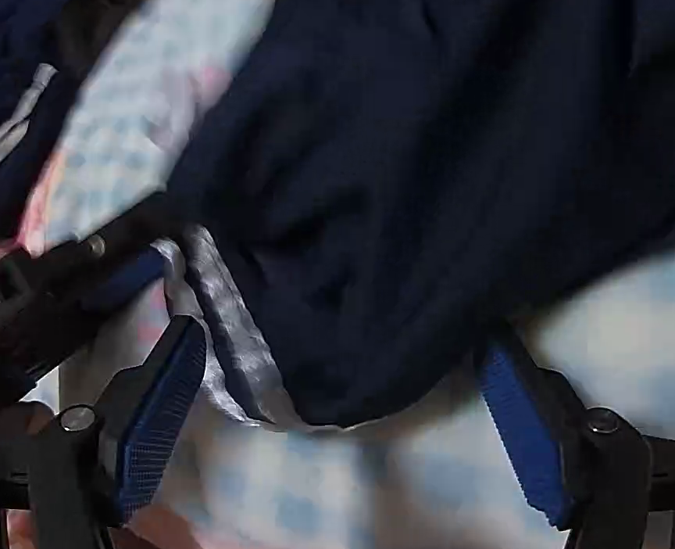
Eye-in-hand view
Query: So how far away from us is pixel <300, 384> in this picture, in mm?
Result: ~135 millimetres
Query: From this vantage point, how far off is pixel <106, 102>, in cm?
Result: ~31.3 centimetres
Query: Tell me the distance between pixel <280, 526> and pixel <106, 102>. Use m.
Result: ~0.308 metres
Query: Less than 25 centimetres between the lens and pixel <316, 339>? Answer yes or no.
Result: yes
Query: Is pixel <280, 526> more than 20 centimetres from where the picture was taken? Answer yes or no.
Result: no
